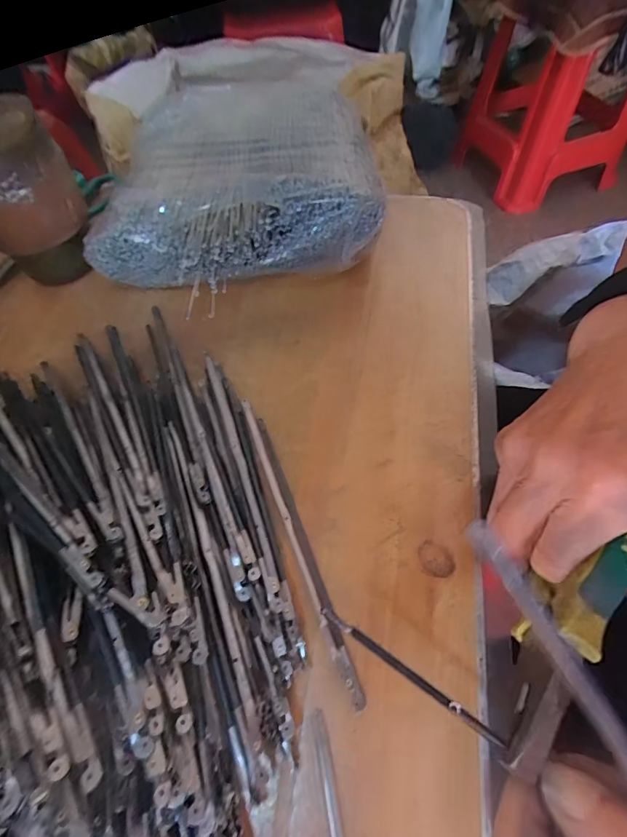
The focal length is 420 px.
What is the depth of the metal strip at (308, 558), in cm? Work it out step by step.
Endpoints: (245, 401), (362, 708)
Physical size ≈ 19.1 cm
Size in the image = sqrt((362 - 245)^2 + (708 - 401)^2) = 329 px
Depth = focal length * physical size / size in the image = 420 * 19.1 / 329 = 24.4 cm
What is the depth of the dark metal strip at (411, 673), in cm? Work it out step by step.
Endpoints: (321, 609), (506, 747)
Physical size ≈ 7.9 cm
Size in the image = sqrt((506 - 321)^2 + (747 - 609)^2) = 231 px
Depth = focal length * physical size / size in the image = 420 * 7.9 / 231 = 14.4 cm
